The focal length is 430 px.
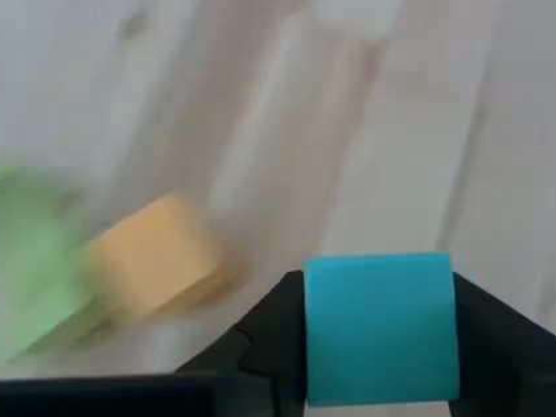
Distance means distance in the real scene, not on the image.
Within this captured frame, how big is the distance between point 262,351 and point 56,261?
0.111 m

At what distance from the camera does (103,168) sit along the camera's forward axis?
0.174 meters

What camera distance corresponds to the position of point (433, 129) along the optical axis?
163 mm

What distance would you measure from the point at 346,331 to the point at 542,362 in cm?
3.3

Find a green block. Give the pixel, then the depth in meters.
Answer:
[13,234], 0.157 meters

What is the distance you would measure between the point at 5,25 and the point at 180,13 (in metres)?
0.072

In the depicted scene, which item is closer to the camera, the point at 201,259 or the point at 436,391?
the point at 436,391

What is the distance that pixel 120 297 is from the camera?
0.148 metres

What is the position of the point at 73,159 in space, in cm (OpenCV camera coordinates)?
(-7.9, -1.9, 17.6)

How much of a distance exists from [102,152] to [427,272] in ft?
0.460

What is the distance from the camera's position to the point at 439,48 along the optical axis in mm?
170

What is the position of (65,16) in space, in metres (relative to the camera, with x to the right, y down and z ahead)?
(-0.088, -0.080, 0.190)

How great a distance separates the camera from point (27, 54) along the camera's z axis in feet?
0.616

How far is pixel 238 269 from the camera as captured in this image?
161mm

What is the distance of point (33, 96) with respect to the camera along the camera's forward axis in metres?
0.183

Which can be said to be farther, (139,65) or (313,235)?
(139,65)

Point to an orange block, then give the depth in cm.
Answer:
(153,256), 13.3 cm

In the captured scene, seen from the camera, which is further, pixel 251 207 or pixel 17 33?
pixel 17 33

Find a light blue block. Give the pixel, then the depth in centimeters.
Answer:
(378, 326), 7.9 centimeters

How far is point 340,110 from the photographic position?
0.555ft
